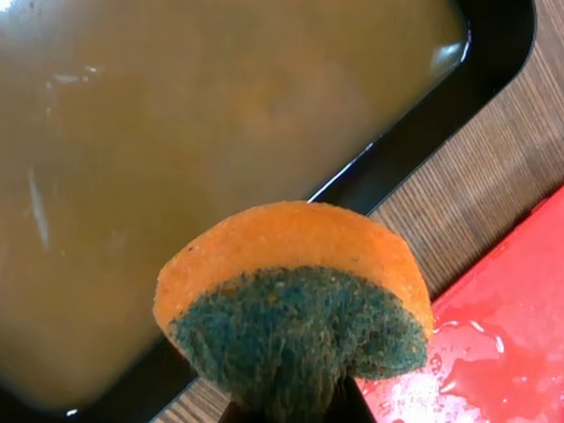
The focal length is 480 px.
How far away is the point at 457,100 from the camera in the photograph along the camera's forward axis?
0.682ft

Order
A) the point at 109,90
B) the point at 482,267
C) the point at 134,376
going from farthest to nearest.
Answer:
the point at 482,267 → the point at 134,376 → the point at 109,90

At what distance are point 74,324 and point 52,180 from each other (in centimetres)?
5.9

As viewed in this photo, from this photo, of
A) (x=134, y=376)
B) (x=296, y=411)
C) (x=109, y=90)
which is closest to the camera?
(x=296, y=411)

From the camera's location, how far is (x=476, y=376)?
284 millimetres

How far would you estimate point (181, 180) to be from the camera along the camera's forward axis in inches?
7.81

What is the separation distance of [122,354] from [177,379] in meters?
0.033

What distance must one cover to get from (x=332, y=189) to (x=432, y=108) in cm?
5.9

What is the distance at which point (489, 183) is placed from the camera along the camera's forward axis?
260 millimetres

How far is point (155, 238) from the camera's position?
0.655 feet

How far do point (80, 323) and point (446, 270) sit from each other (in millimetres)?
186

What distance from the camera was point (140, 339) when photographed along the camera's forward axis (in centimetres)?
20.6

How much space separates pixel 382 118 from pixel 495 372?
0.588ft

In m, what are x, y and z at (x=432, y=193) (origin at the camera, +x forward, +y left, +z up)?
(0.248, -0.079, 0.009)

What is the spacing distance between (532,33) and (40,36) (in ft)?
0.630

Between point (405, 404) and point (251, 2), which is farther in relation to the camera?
point (405, 404)

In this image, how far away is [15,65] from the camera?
0.559 ft

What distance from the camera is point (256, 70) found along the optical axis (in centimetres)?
19.9

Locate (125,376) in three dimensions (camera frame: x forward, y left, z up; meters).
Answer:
(0.205, 0.066, -0.070)

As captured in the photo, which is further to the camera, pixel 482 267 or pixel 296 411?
pixel 482 267

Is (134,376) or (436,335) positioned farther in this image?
(436,335)

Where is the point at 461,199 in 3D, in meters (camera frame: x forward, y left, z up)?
(0.256, -0.098, 0.006)

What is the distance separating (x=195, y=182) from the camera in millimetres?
200
